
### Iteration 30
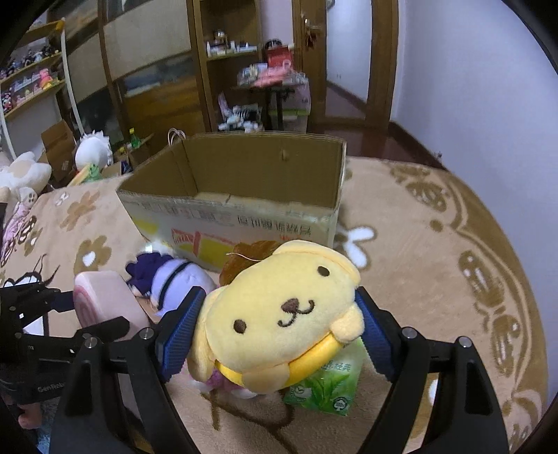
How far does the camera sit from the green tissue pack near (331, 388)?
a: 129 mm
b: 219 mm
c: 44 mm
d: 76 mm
a

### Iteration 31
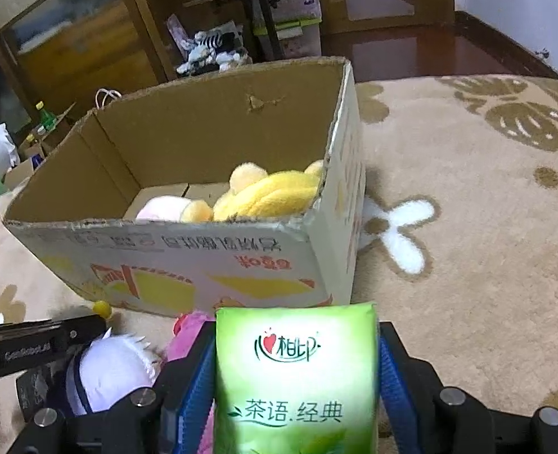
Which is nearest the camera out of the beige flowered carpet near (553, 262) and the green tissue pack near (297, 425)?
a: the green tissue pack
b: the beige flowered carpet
a
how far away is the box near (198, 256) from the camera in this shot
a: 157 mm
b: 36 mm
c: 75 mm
a
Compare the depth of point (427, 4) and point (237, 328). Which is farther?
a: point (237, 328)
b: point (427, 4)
b
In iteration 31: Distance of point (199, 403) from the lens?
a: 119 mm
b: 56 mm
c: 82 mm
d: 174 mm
c
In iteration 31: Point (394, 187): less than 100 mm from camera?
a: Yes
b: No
b
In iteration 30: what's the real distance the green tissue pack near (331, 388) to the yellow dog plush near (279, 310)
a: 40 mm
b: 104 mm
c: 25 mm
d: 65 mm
b
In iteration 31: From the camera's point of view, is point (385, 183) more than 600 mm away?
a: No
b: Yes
a
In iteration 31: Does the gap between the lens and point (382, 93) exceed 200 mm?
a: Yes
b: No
a
